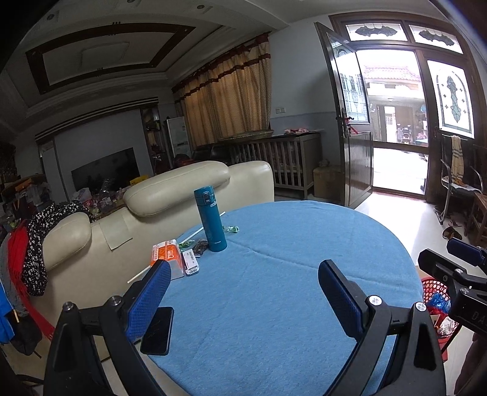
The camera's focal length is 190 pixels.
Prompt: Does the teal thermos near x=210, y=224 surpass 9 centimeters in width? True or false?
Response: False.

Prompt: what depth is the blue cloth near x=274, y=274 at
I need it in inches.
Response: 19.1 inches.

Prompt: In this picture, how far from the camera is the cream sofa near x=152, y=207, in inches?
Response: 26.6 inches.

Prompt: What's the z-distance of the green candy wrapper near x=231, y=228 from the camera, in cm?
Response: 74.1 centimeters.

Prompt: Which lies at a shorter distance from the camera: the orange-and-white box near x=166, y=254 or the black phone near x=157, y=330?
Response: The black phone.

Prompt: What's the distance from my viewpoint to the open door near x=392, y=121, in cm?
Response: 177.4 centimeters.

